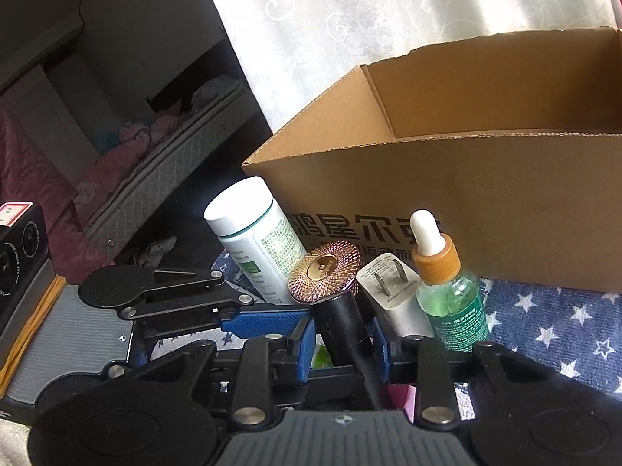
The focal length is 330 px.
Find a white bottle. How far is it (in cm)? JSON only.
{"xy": [256, 236], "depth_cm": 21.4}
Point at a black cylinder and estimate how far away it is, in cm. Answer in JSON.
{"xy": [345, 322], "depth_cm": 13.1}
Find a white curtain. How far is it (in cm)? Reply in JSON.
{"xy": [391, 14], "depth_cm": 52.7}
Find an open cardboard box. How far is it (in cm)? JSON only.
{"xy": [542, 218], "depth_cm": 14.1}
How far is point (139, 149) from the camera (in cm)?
173.9
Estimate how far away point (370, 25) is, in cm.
52.6
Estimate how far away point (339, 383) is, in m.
0.123
